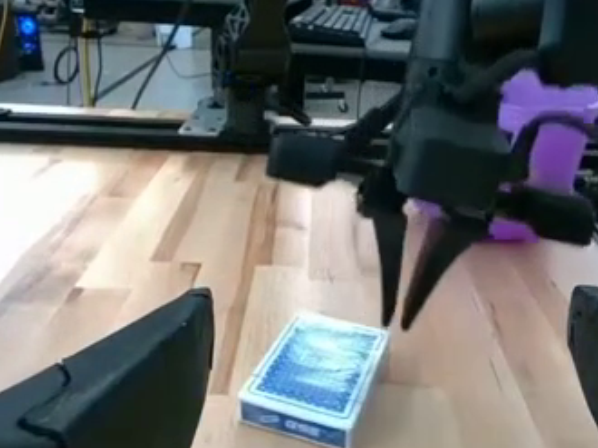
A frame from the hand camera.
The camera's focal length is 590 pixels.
<question>How wide is the box at pixel (307, 387), for grasping purposes? Roughly is fine.</question>
<answer>~3 inches</answer>
